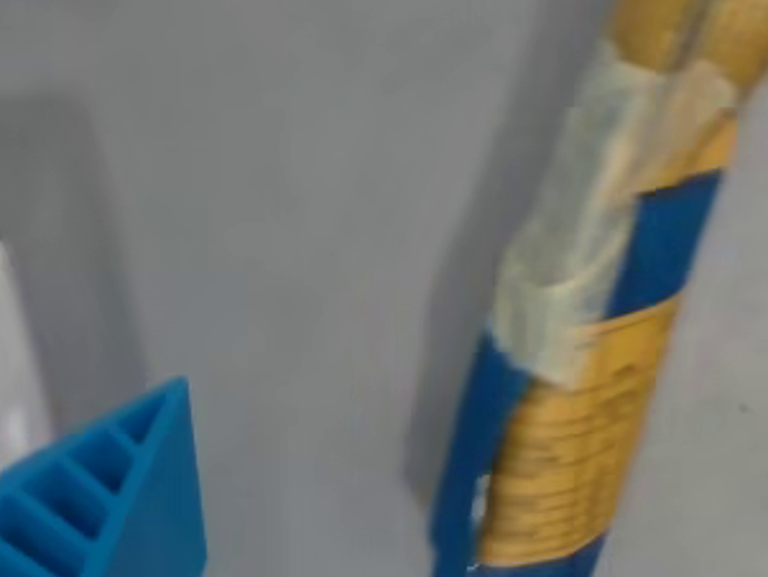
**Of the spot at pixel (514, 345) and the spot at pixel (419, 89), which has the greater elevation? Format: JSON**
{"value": "spot at pixel (514, 345)"}

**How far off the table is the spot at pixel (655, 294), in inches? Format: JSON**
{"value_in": 0.9}

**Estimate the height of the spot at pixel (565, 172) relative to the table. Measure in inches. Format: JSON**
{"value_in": 1.0}

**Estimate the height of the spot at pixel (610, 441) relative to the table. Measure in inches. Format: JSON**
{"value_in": 1.0}

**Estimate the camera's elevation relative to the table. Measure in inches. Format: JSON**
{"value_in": 11.0}

